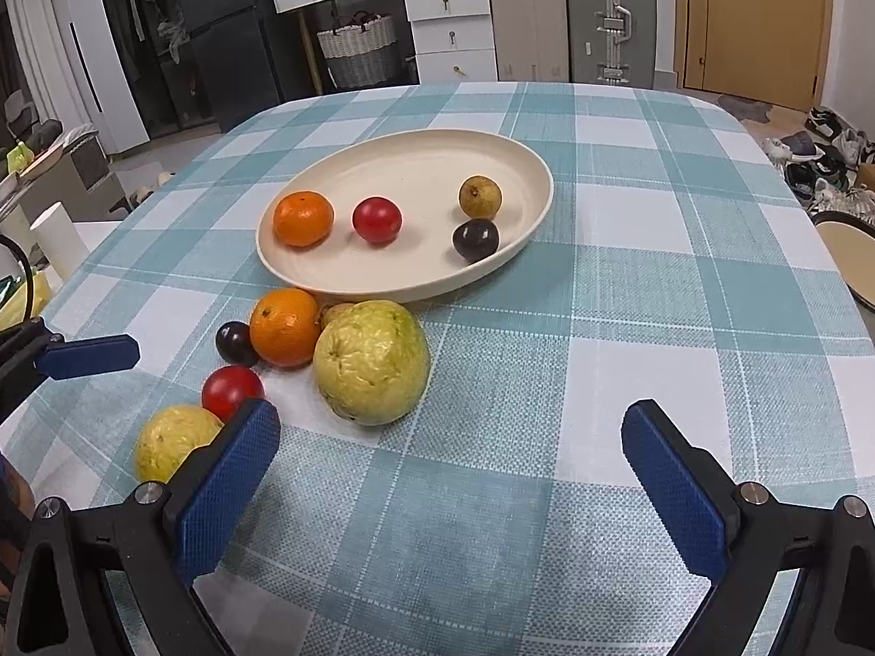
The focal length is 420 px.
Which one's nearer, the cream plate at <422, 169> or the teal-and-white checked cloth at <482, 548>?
teal-and-white checked cloth

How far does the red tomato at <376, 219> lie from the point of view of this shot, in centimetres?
26.3

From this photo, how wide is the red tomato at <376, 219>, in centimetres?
3.2

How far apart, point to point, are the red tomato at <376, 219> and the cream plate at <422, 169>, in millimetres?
104

